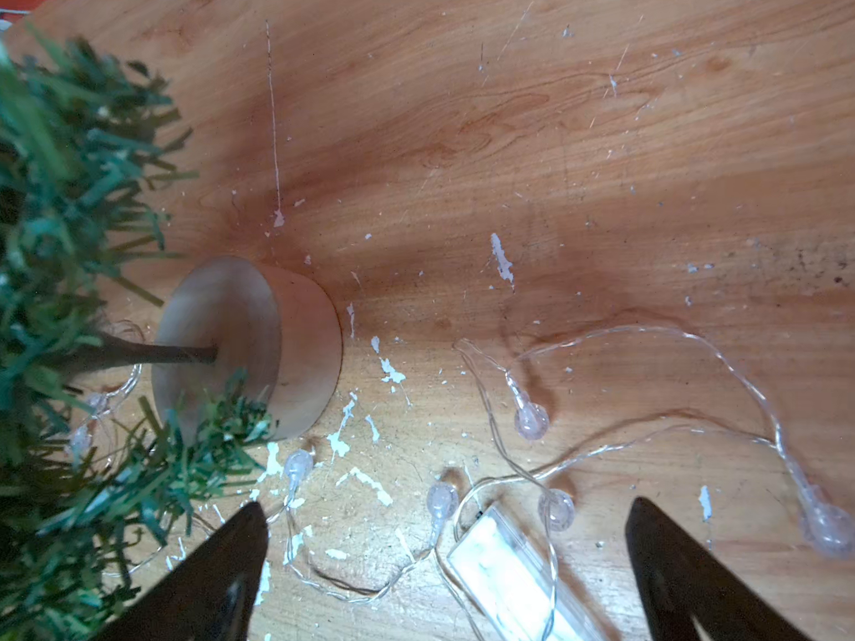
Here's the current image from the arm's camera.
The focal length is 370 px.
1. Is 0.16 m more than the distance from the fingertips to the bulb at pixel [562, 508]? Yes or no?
Yes.
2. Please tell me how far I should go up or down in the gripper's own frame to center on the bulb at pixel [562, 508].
0.073 m down.
